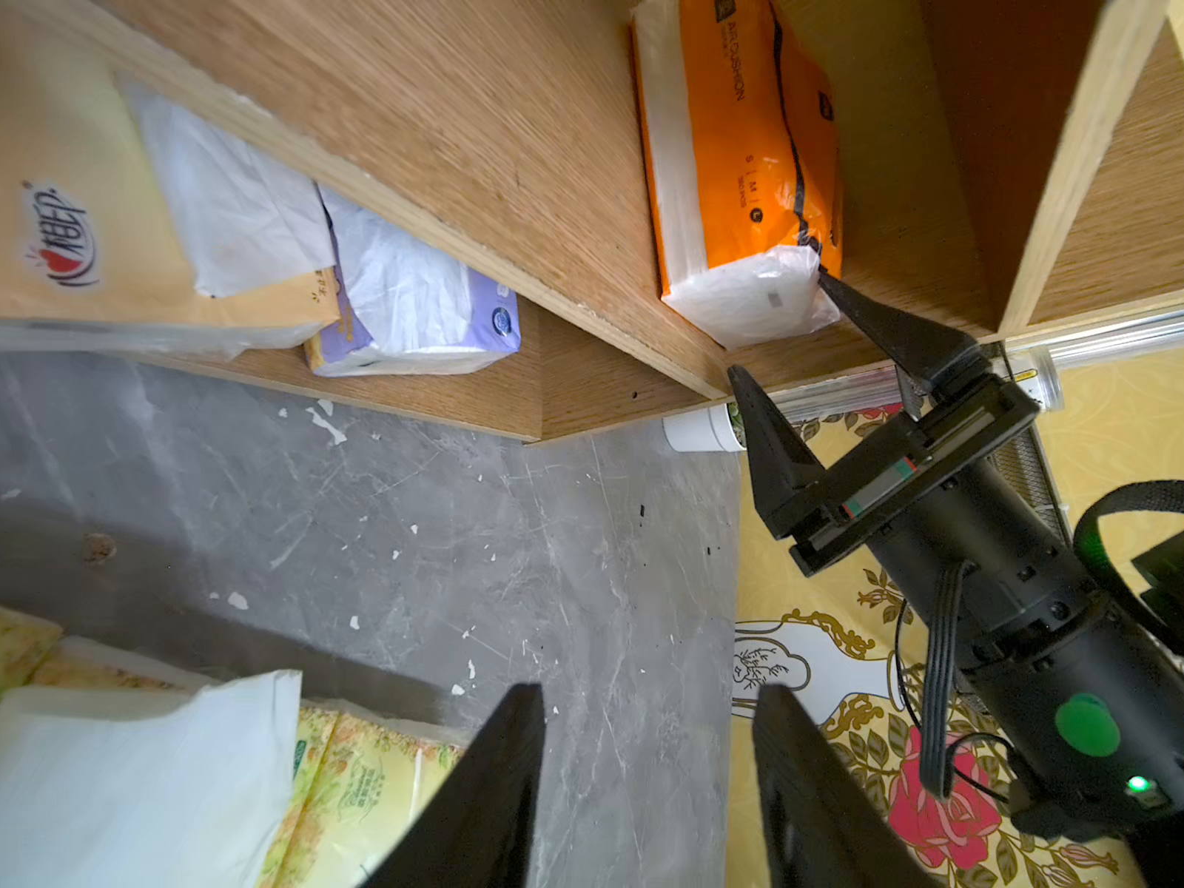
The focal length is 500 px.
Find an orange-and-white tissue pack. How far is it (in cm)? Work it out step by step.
Pixel: (734, 94)
Endpoints: (649, 178), (837, 160)
Size in pixels = √((837 - 649)² + (178 - 160)²) = 189 px
Actual size ≈ 9.2 cm
Depth = focal length × actual size / size in pixels = 500 × 9.2 / 189 = 24.3 cm
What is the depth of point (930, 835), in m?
0.550
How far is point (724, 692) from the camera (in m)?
0.637
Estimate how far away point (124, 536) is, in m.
0.190
